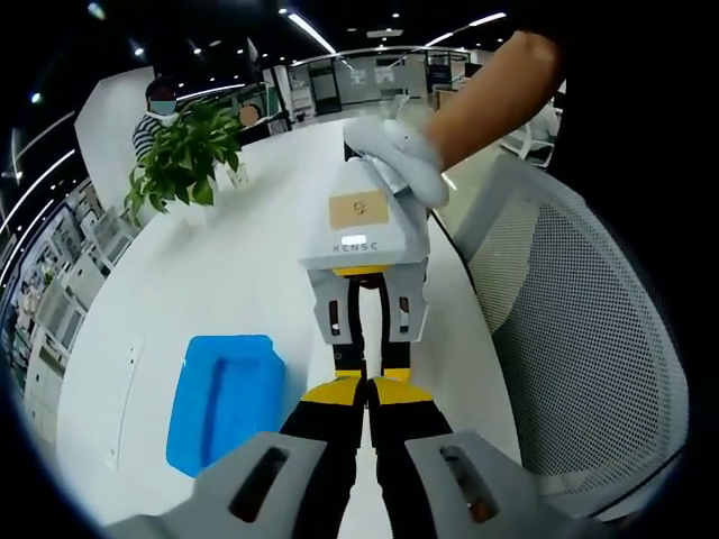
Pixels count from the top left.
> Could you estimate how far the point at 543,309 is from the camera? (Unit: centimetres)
Its depth is about 20.5 cm.
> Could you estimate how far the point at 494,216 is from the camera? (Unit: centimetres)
Its depth is about 29.6 cm.
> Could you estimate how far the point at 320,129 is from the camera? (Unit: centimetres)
Its depth is about 122.5 cm.
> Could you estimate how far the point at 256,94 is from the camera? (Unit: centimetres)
Its depth is about 385.1 cm.
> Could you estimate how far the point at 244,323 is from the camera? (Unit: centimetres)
Its depth is about 30.2 cm.
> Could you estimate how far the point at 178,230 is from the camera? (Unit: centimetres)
Its depth is about 58.7 cm.
